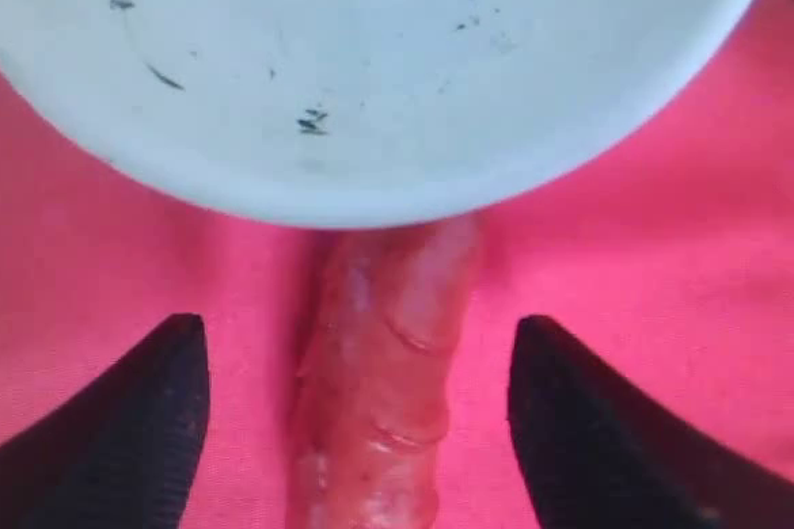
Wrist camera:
Imagine arms parked at each side of the frame. Which arm, left or right, would need to stretch more to reach the red cloth seen at (656, 251)?
left
If air were blown at the red cloth seen at (656, 251) from the outside inward toward the photo's middle, which way would the red cloth seen at (656, 251) be pushed, right or left?
left
